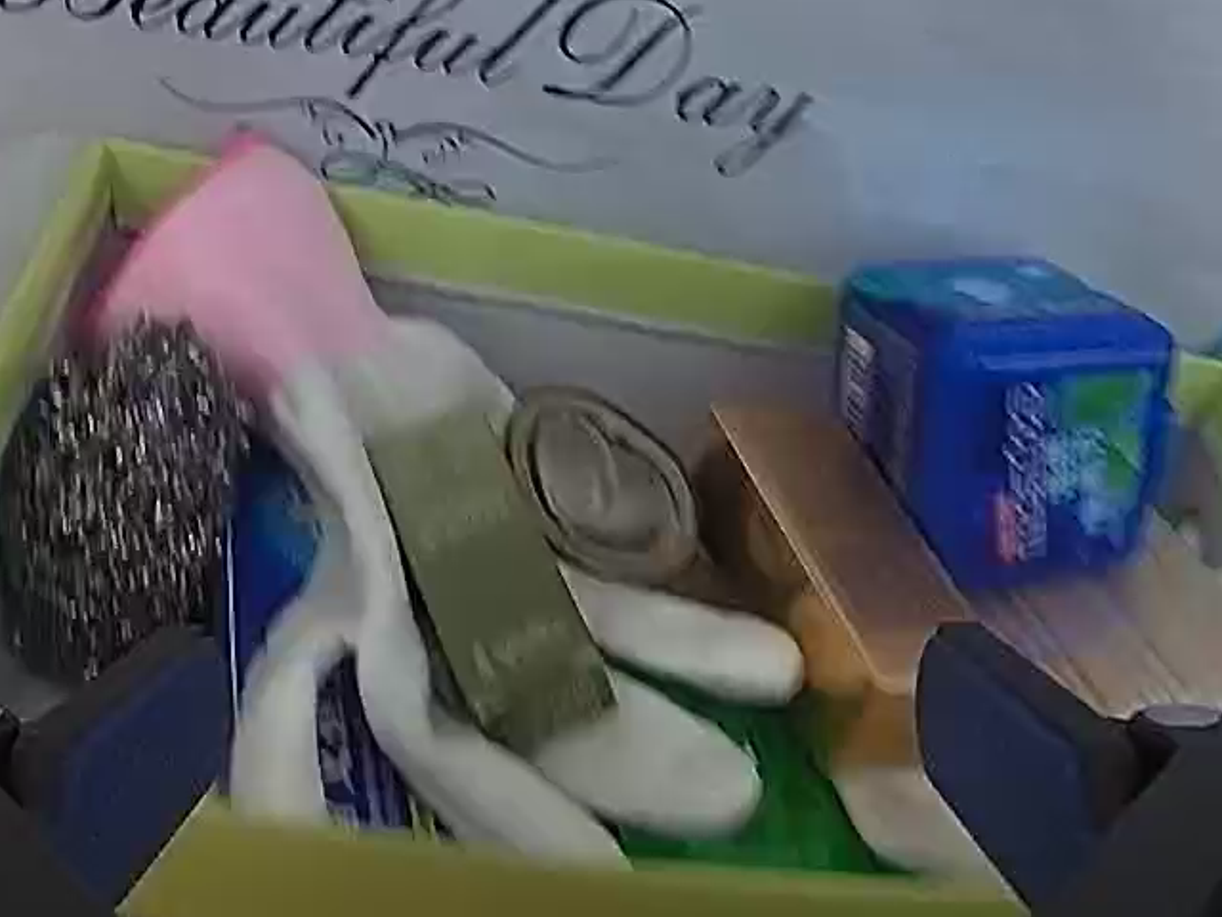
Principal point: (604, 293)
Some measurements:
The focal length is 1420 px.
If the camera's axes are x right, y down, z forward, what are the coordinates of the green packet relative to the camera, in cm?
(-0.8, 5.6, 21.7)
